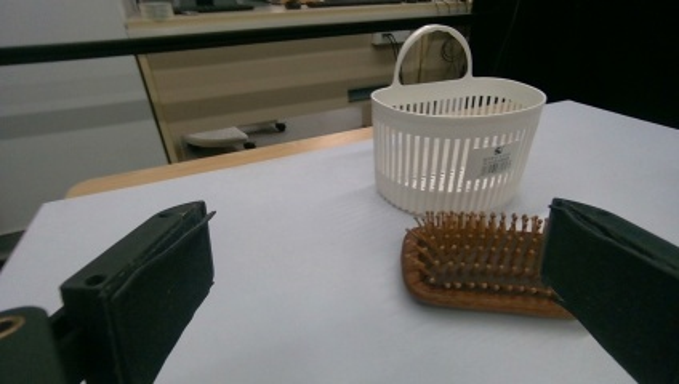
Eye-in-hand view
Q: If I pad the canvas so the hairbrush at (471, 260) ends up centred, which side needs no padding, left or right?
A: left
Q: If the hairbrush at (471, 260) were pushed to the left in the image, would it end up nearer the photo's centre?
A: yes
Q: For a narrow frame that holds only half the photo, right or left, which half should go in so the basket at (457, 148) is included?
A: right
Q: If the basket at (457, 148) must end up exactly halfway across the photo, which way does it travel, left or right?
A: left
